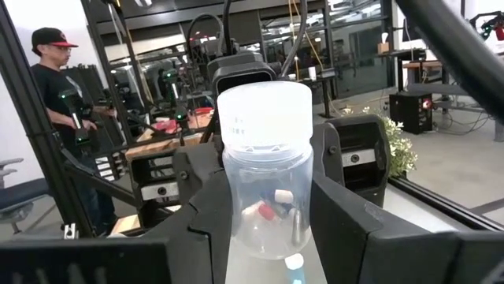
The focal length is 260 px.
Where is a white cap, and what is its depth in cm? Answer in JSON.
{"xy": [264, 107], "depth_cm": 7.8}
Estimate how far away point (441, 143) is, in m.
2.62
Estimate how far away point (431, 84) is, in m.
3.06
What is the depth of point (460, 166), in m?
2.13
